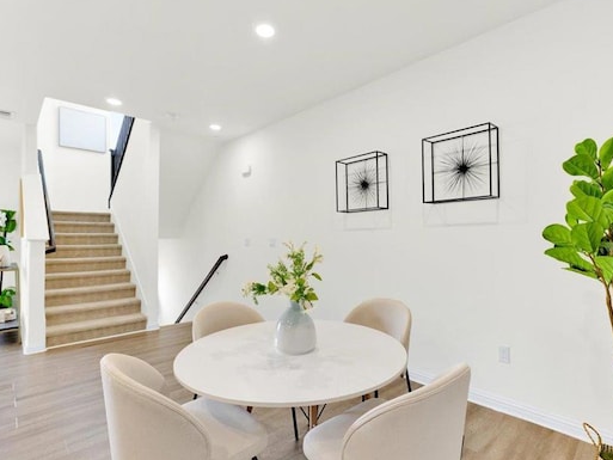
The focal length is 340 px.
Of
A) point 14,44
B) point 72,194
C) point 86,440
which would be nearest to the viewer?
point 86,440

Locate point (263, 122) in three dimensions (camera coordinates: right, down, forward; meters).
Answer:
(-0.52, -1.34, 4.37)

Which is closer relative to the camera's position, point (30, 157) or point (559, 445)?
point (559, 445)

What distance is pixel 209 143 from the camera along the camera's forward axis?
5191 mm

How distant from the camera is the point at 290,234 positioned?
4097 mm

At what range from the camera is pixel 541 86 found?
2.17 meters

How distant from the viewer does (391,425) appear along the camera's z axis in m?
1.02

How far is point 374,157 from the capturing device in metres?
3.15

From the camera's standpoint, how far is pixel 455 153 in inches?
101

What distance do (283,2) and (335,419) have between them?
2.37 metres

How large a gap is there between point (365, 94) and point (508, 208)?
1.72 m

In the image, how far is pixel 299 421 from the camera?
2278mm

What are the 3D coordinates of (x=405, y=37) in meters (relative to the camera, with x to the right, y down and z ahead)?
(0.73, -1.40, 2.52)

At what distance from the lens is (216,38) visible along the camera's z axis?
2573mm

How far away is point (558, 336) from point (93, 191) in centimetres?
709

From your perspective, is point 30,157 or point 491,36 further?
point 30,157

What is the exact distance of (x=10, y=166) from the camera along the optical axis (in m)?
5.69

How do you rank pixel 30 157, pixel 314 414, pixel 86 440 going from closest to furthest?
pixel 314 414, pixel 86 440, pixel 30 157

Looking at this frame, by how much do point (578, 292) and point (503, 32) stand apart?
5.90 feet

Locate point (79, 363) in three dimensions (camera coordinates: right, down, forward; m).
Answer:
(-2.19, 1.30, 3.43)

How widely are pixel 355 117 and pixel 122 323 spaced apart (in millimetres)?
3750

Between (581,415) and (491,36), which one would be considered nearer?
(581,415)

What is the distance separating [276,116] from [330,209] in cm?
139
